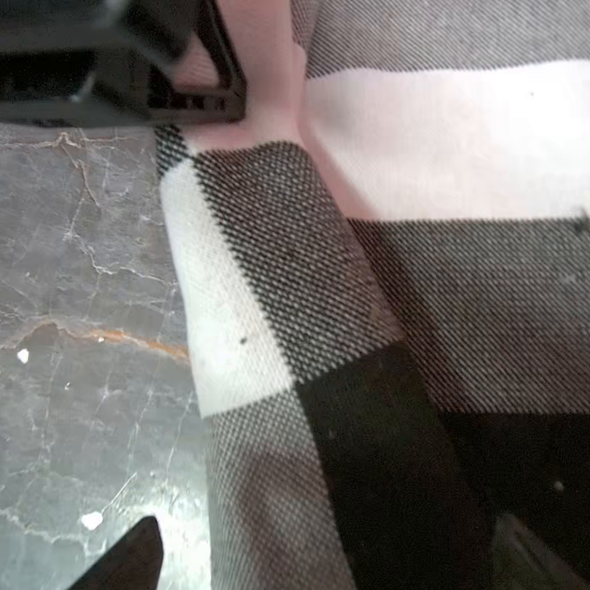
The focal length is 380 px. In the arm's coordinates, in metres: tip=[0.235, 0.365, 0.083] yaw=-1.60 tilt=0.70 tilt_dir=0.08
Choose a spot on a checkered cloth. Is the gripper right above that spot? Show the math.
Checkered cloth: pixel (518, 233)
Where the gripper would land: (329, 522)
Gap right in the image: about 0.077 m
Gap up in the image: about 0.101 m
Image right, in the arm's axes = (cos(yaw), sin(yaw)) = (cos(-1.60), sin(-1.60)) = (-0.029, -1.000)
Image up, in the arm's axes = (-sin(yaw), cos(yaw)) = (1.000, -0.029)
Move = gap right * image right + gap up * image up = 0.077 * (-0.029, -1.000) + 0.101 * (1.000, -0.029) = (0.099, -0.080) m
New position = tip + move = (0.235, 0.365) + (0.099, -0.080) = (0.334, 0.285) m
Length of the move = sqrt(0.099^2 + (-0.080)^2) = 0.127 m
Lined up (within 0.02 m)? 0.127 >= 0.02, so no
